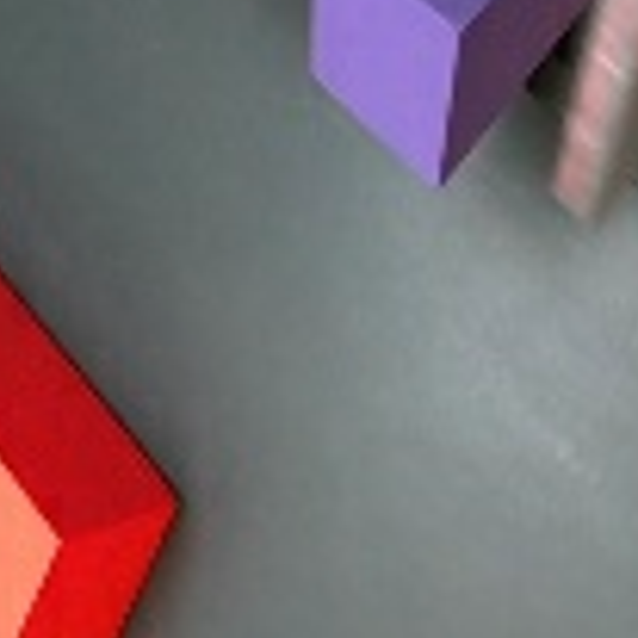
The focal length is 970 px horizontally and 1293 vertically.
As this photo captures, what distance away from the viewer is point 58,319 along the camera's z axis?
288 millimetres

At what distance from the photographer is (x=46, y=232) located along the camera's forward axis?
0.290 m

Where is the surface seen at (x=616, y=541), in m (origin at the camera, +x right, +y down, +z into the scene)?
(0.067, 0.037, 0.224)

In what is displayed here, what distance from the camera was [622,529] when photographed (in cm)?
22.3

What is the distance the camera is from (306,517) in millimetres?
255

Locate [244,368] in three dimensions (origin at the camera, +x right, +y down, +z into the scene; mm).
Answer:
(-20, 9, 262)

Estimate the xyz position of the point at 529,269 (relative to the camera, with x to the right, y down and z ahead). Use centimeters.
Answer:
(5.0, -0.9, 23.1)

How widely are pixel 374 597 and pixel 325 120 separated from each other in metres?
0.091

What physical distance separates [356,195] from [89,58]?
3.59 inches

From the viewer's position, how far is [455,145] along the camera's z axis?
0.537 feet

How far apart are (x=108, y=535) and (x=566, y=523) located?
0.108 metres

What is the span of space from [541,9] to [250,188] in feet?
0.370

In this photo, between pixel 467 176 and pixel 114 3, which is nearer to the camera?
pixel 467 176

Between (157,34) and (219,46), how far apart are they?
2.1 cm

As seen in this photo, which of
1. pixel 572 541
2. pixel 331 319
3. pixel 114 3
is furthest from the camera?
pixel 114 3

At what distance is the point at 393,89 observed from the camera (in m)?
0.161

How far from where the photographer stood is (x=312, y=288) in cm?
25.4

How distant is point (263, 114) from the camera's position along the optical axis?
260mm

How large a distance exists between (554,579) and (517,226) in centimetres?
6.2

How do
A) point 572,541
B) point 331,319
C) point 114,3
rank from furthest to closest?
point 114,3 > point 331,319 > point 572,541

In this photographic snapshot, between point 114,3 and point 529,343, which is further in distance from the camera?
point 114,3

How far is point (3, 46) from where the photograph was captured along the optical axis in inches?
11.71
